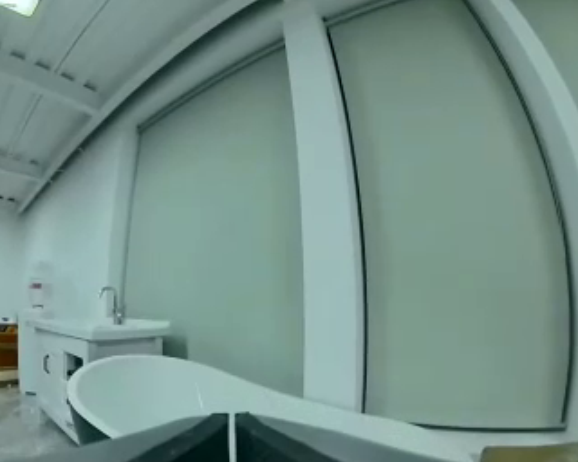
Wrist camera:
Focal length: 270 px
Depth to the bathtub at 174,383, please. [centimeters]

101.1

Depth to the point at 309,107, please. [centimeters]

129.3

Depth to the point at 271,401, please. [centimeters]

92.8

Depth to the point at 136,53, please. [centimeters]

185.1

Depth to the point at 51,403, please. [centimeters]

103.9

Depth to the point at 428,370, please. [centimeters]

93.4

